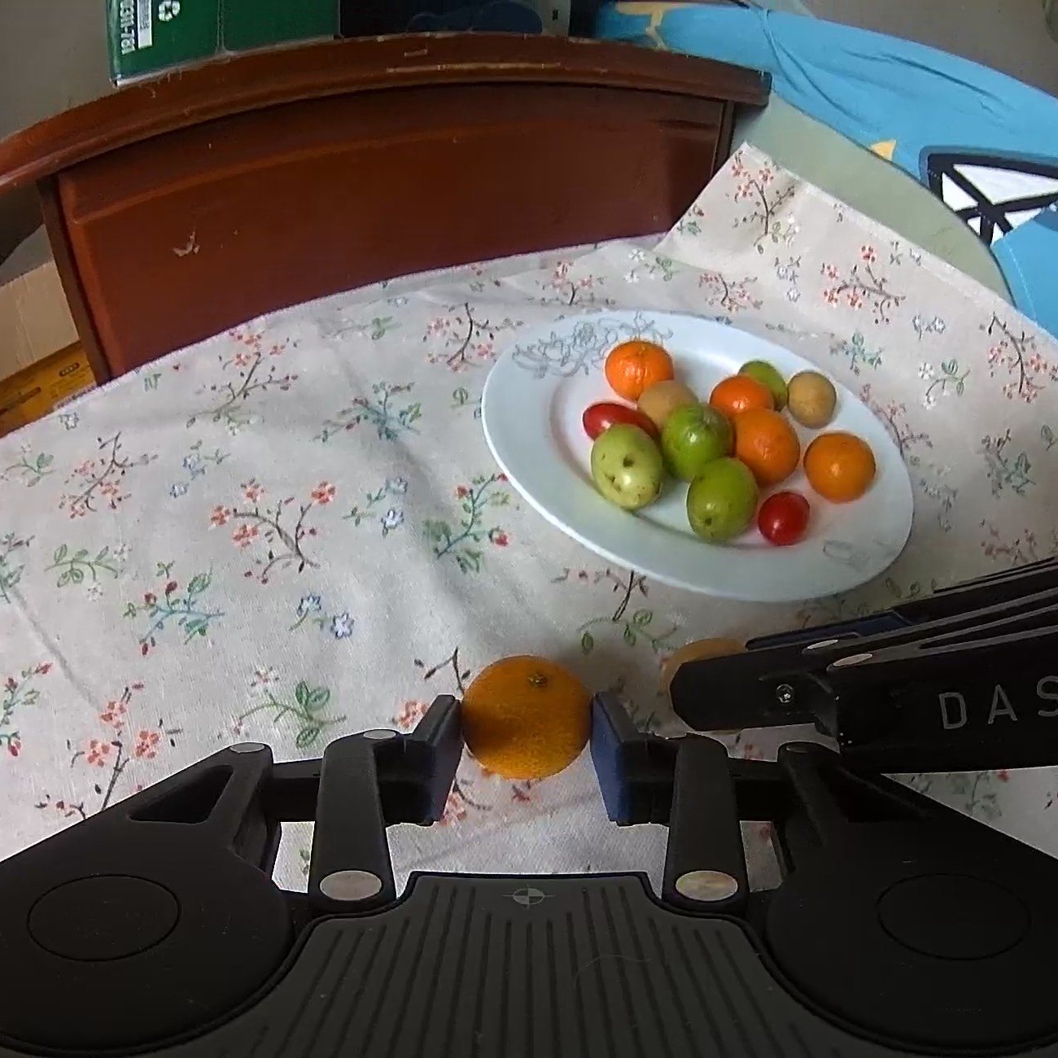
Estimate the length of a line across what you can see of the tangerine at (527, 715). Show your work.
True size ≈ 3.1 cm
Endpoints: (527, 655), (527, 780)
Size in the image = 780 - 655 = 125 px
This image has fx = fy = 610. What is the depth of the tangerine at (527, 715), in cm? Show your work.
Distance from the camera = focal length · true size / size in the image = 610 · 3.1 / 125 = 15.1 cm
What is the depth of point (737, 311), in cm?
36.6
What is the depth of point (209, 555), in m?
0.212
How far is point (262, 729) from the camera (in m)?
0.170
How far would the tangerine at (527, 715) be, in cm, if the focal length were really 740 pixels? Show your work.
Distance from the camera = focal length · true size / size in the image = 740 · 3.1 / 125 = 18.4 cm
